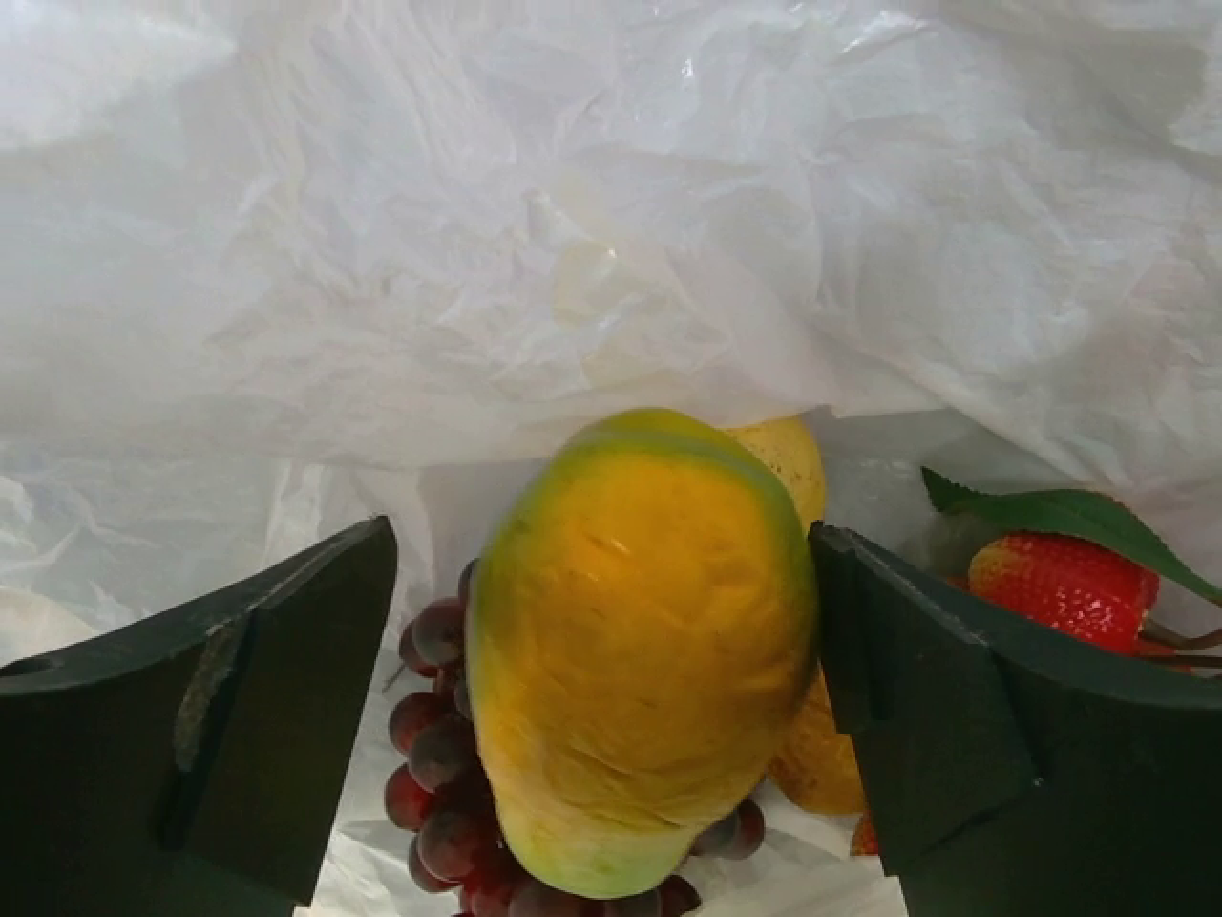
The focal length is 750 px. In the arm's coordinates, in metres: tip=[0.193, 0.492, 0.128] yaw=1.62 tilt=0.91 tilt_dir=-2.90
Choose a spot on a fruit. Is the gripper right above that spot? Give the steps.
Fruit: pixel (642, 612)
Where the gripper would land: (600, 547)
Offset right in the picture ≈ 0.015 m
Offset up in the picture ≈ -0.007 m
Picture right, in the arm's axes = (cos(yaw), sin(yaw)) = (cos(1.62), sin(1.62)) = (-0.049, 0.999)
Picture up, in the arm's axes = (-sin(yaw), cos(yaw)) = (-0.999, -0.049)
Move = offset right · picture right + offset up · picture up = 0.015 · (-0.049, 0.999) + (-0.007) · (-0.999, -0.049) = (0.006, 0.015) m
Goal = tip + move = (0.193, 0.492) + (0.006, 0.015) = (0.199, 0.507) m
Length of the move = √(0.006² + 0.015²) = 0.016 m
Lined up (within 0.02 m)? 0.016 < 0.02, so yes
